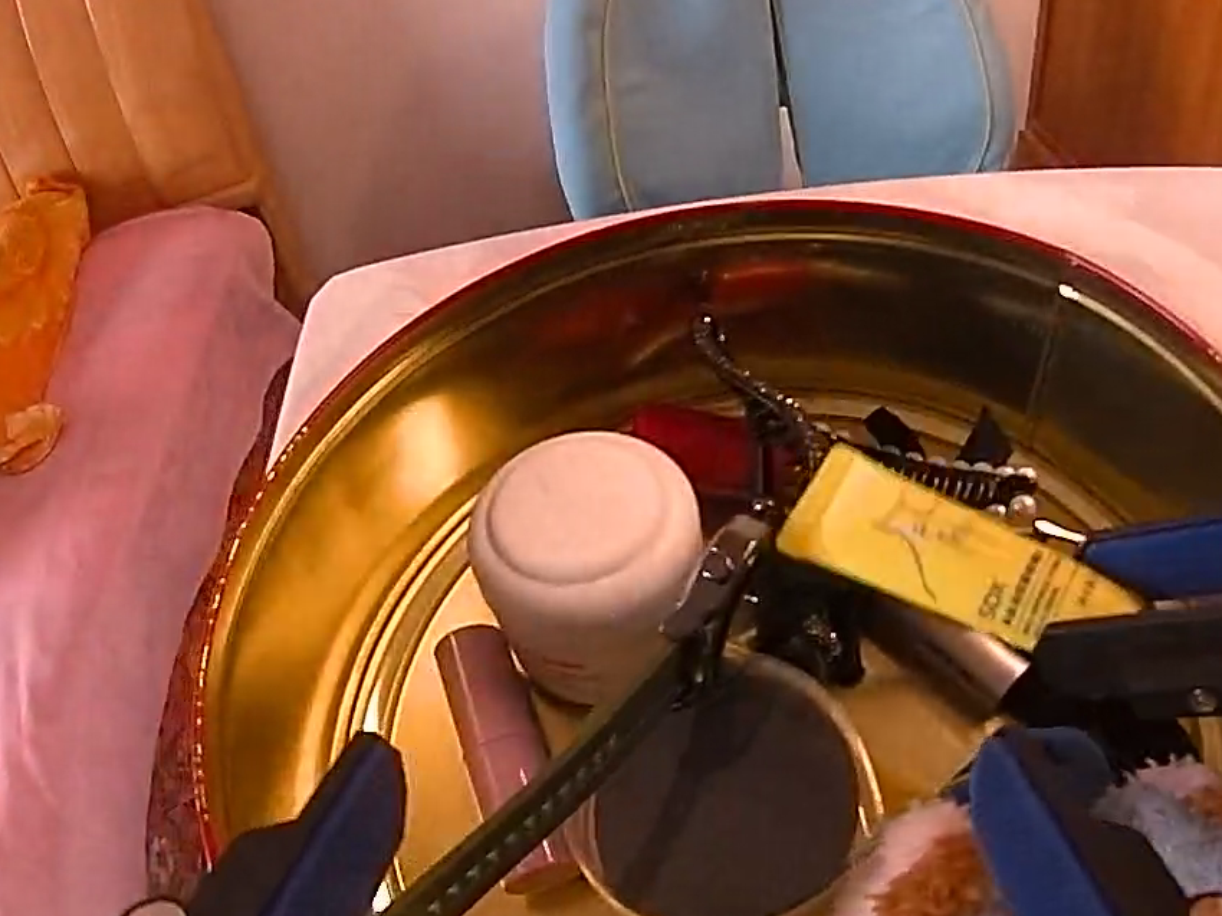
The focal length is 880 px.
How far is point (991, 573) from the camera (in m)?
0.174
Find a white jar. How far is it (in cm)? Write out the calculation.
Position in the image: (585, 531)
Endpoints: (494, 616), (695, 499)
Apparent size = √((695 - 494)² + (616 - 499)²) = 233 px
Physical size ≈ 5.7 cm
Depth = focal length · physical size / apparent size = 880 · 5.7 / 233 = 21.5 cm
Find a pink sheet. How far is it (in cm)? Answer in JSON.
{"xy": [17, 701], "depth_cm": 51.3}
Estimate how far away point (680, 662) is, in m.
0.180
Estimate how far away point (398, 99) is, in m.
1.011
